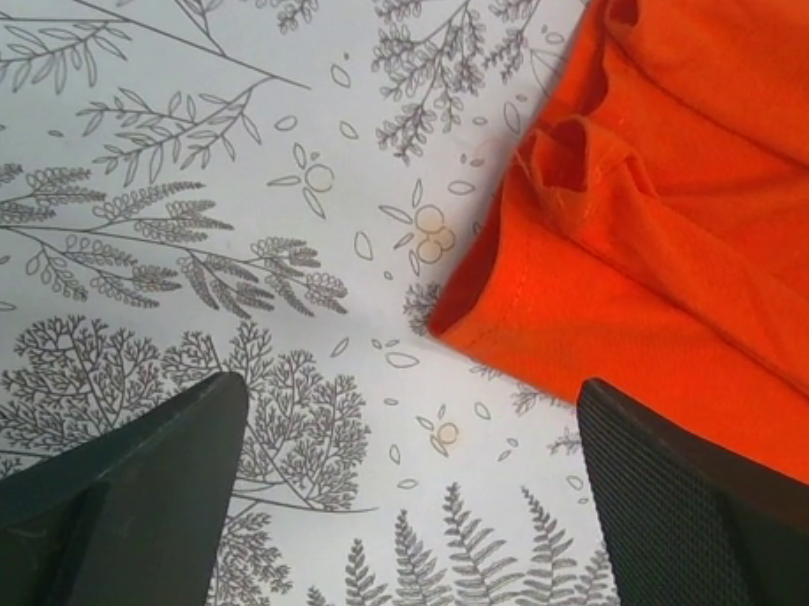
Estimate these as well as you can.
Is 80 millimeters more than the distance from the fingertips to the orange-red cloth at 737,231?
No
